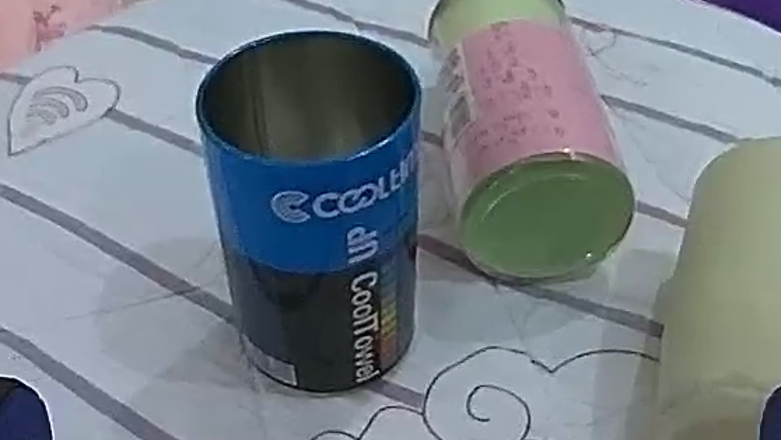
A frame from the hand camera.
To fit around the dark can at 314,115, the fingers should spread 5.8 centimeters.
